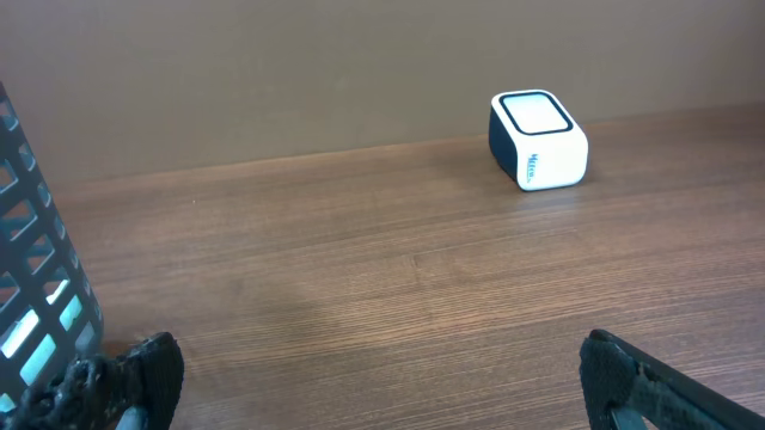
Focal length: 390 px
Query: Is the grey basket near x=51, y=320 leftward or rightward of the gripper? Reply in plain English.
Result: Left, no doubt.
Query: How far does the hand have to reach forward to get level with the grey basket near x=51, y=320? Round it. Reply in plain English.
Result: Close to 10 centimeters.
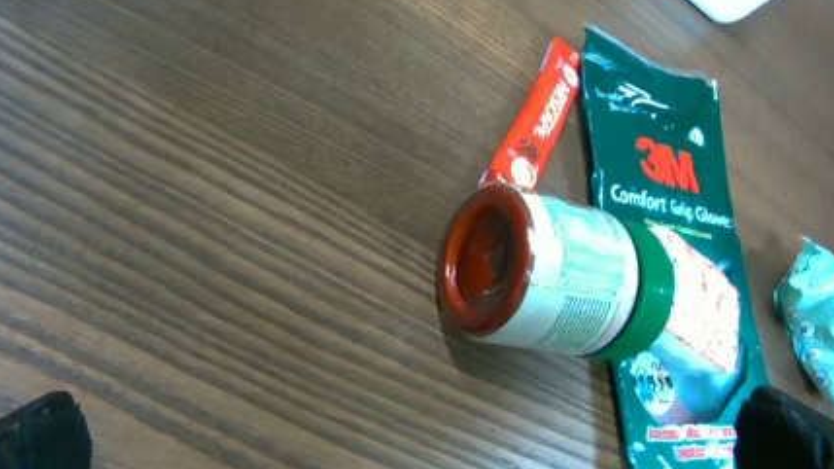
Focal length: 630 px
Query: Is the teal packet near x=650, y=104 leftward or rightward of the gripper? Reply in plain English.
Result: Right, no doubt.
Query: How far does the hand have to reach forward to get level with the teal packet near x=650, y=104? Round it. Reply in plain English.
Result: Close to 32 centimeters.
